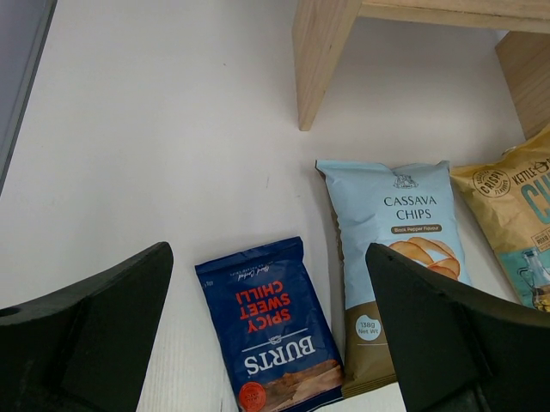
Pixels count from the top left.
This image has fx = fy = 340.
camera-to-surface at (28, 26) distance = 51 centimeters
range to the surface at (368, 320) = 36 centimeters
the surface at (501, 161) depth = 44 centimeters
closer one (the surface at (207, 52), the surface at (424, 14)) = The surface at (424, 14)
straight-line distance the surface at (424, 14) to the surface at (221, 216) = 31 centimeters
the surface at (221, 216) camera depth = 44 centimeters
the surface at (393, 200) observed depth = 39 centimeters
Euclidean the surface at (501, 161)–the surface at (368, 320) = 29 centimeters
